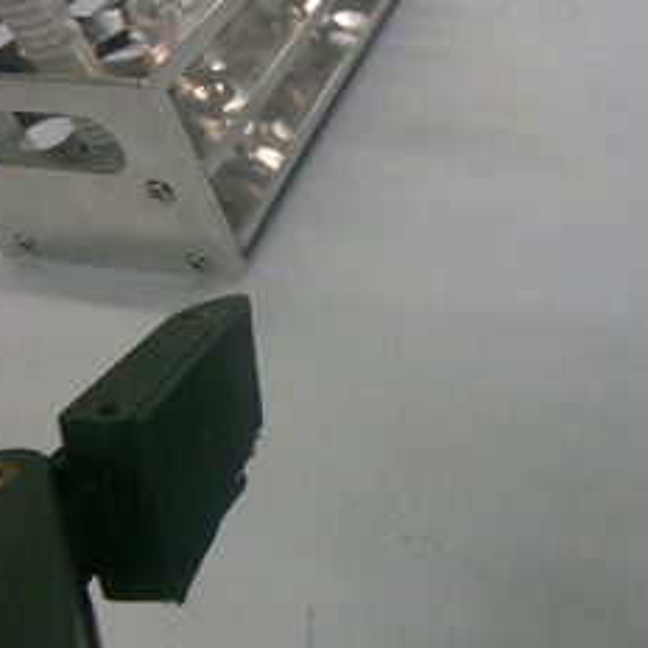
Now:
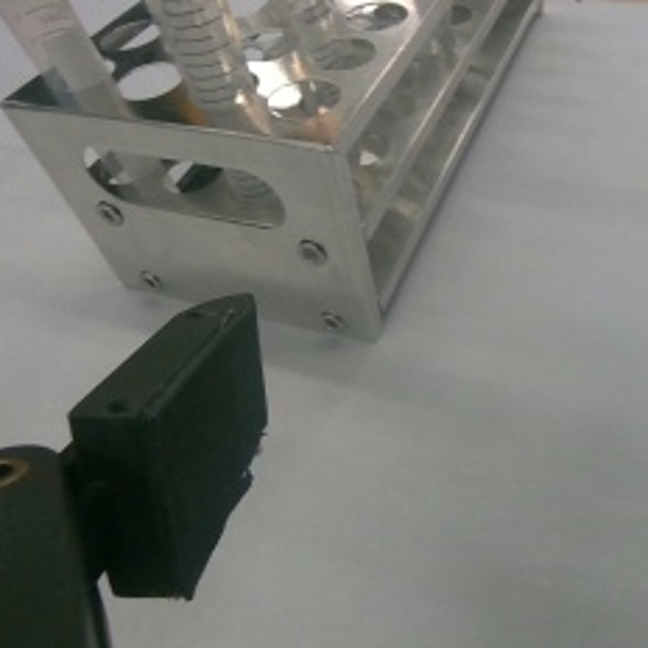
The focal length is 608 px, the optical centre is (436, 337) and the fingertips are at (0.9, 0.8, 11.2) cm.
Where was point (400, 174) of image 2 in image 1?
[246, 115]
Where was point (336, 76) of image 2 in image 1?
[161, 23]
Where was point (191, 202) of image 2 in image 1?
[44, 157]
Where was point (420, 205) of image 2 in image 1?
[282, 154]
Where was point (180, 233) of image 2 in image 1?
[39, 189]
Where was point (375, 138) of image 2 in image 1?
[227, 89]
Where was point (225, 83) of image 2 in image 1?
[50, 31]
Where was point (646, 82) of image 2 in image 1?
[508, 34]
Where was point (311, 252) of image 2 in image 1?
[158, 192]
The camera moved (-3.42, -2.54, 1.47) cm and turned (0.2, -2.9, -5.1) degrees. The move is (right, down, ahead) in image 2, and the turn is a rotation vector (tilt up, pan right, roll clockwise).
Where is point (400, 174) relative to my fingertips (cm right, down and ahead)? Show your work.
Match in image 1: (246, 115)
Lens distortion: small
Corrected for the turn = (246, 115) rotated by (-0.2, 2.9, 5.1) degrees = (299, 106)
Disparity in x = 299 − 400 = -101 px
Pixels from centre = 299 − 436 = -137 px
Depth = (focal length × move right − pixels from centre × move ahead) / disparity = (608 × (-3.42) − (-137) × 1.47) / (-101) = (-2079.36 − (-201.39)) / (-101) = -1877.97 / (-101) = 18.6 cm
Right of the camera = (x − centre x) × depth / focal length = (400 − 436) × 18.6 / 608 = -1.1 cm
Down from the camera = (y − centre y) × depth / focal length = (174 − 337) × 18.6 / 608 = -5.0 cm
From the fingertips = (right, down, depth) − fingertips = (-1.1, -5.0, 18.6) − (0.9, 0.8, 11.2) = (-2.0, -5.8, 7.4) cm
Between the fingers? no
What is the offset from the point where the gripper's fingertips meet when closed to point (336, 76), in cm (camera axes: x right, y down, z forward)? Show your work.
Match in image 1: (161, 23)
Lens distortion: small
Corrected for the turn = (161, 23) rotated by (-0.2, 2.9, 5.1) degrees = (226, 11)
Disparity in x = 226 − 336 = -110 px
Pixels from centre = 226 − 436 = -210 px
Depth = (focal length × move right − pixels from centre × move ahead) / disparity = (608 × (-3.42) − (-210) × 1.47) / (-110) = (-2079.36 − (-308.7)) / (-110) = -1770.66 / (-110) = 16.1 cm
Right of the camera = (x − centre x) × depth / focal length = (336 − 436) × 16.1 / 608 = -2.6 cm
Down from the camera = (y − centre y) × depth / focal length = (76 − 337) × 16.1 / 608 = -6.9 cm
From the fingertips = (right, down, depth) − fingertips = (-2.6, -6.9, 16.1) − (0.9, 0.8, 11.2) = (-3.5, -7.7, 4.9) cm
Between the fingers? no
